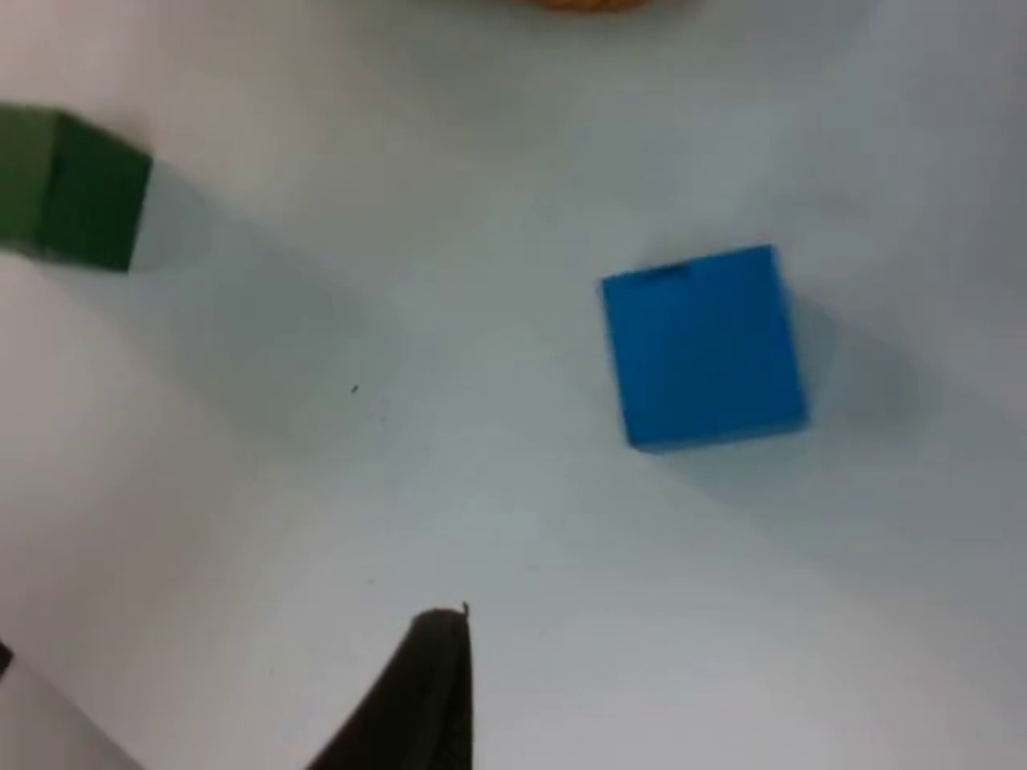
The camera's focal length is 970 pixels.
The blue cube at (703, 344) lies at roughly 0.267 m from the camera.
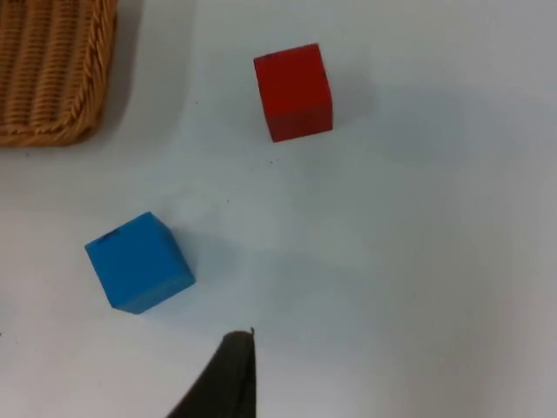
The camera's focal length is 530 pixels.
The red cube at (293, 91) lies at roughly 0.374 m from the camera.
